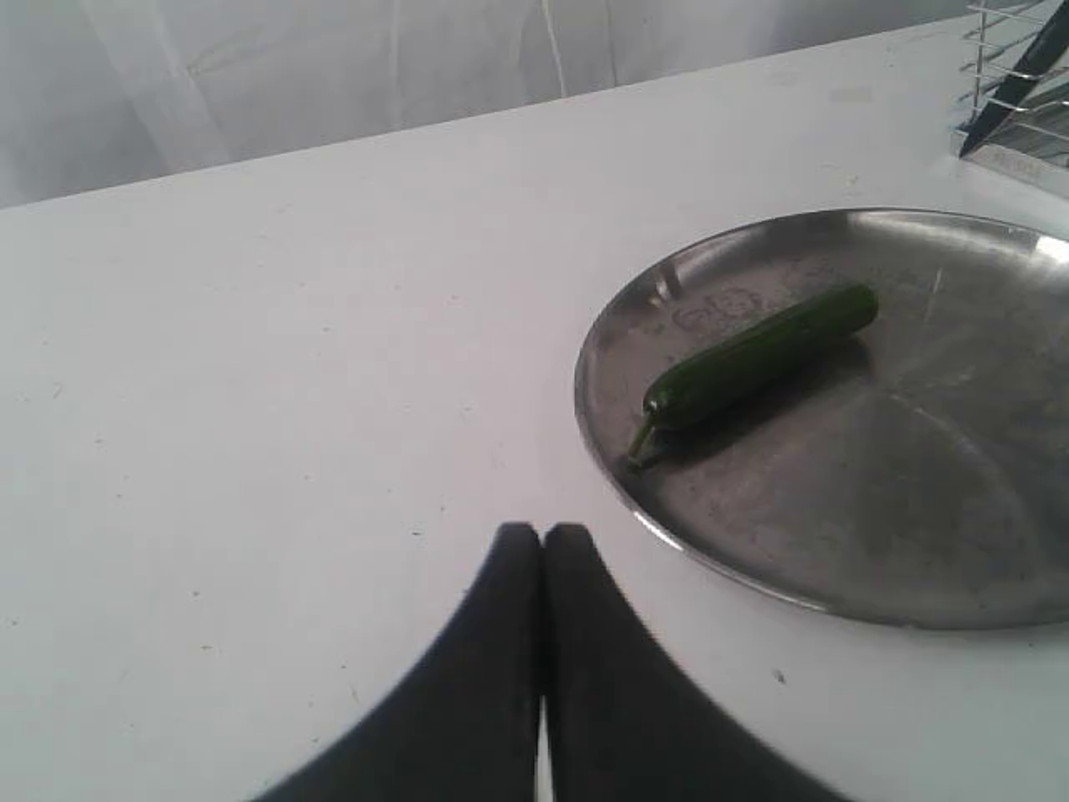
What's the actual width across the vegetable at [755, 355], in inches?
0.8
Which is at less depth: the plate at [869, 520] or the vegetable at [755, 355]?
plate
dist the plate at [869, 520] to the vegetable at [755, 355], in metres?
0.073
